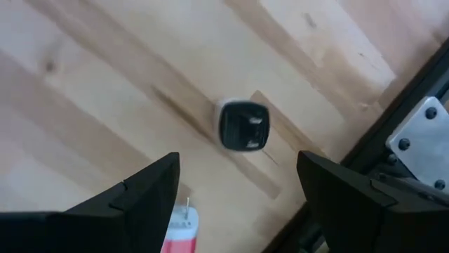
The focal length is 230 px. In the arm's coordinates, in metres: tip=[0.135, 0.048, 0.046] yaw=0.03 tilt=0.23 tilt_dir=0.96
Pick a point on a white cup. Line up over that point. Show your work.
White cup: at (242, 125)
Going straight down, the gripper lands at: (235, 149)
Error right in the picture ≈ 0.004 m
Error up in the picture ≈ 0.014 m
Picture right, in the arm's axes = (cos(yaw), sin(yaw)) = (cos(0.03), sin(0.03)) = (1.000, 0.030)
Picture up, in the arm's axes = (-sin(yaw), cos(yaw)) = (-0.030, 1.000)
Move = error right · picture right + error up · picture up = 0.004 · (1.000, 0.030) + 0.014 · (-0.030, 1.000) = (0.004, 0.014) m
Target = tip + move = (0.135, 0.048) + (0.004, 0.014) = (0.139, 0.062) m
Length of the move = √(0.004² + 0.014²) = 0.015 m
Lined up to begin with (within 0.02 m)? 0.015 < 0.02, so yes
